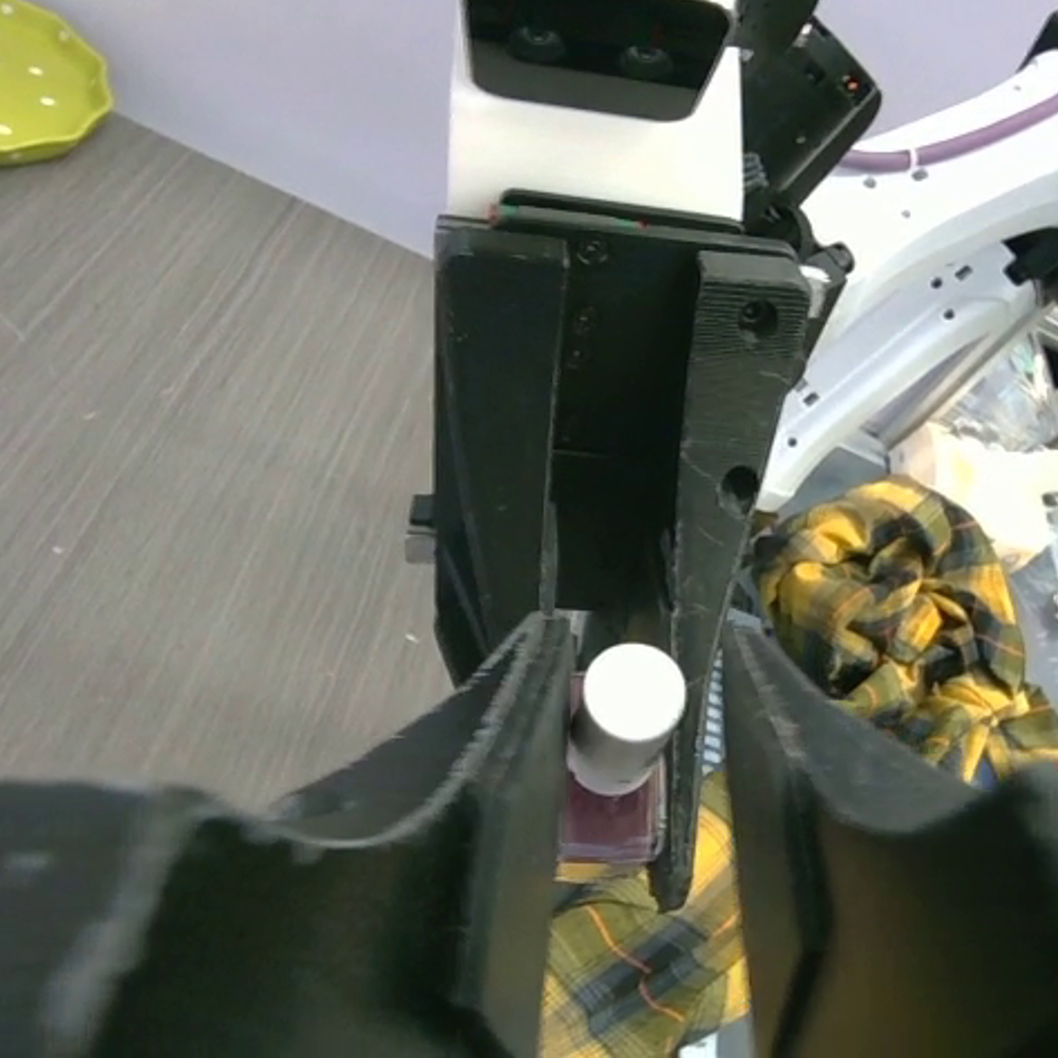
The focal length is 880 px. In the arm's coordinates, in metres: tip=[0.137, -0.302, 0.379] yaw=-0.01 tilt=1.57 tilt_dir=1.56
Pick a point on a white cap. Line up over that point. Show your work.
White cap: at (631, 690)
Going straight down, the gripper lands at: (314, 1024)
Error right in the picture ≈ -0.005 m (measured parallel to the ground, though from here the point appears right of the landing spot)
Error up in the picture ≈ -0.016 m (measured parallel to the ground, though from here the point appears above the landing spot)
Picture right, in the arm's axes = (cos(yaw), sin(yaw)) = (cos(-0.01), sin(-0.01)) = (1.000, -0.010)
Picture up, in the arm's axes = (-sin(yaw), cos(yaw)) = (0.010, 1.000)
Move = error right × picture right + error up × picture up = -0.005 × (1.000, -0.010) + (-0.016) × (0.010, 1.000) = (-0.005, -0.016) m
Target = tip + move = (0.137, -0.302) + (-0.005, -0.016) = (0.132, -0.318) m
Length of the move = √((-0.005)² + (-0.016)²) = 0.017 m
Lined up before moving (within 0.02 m)? 0.017 < 0.02, so yes
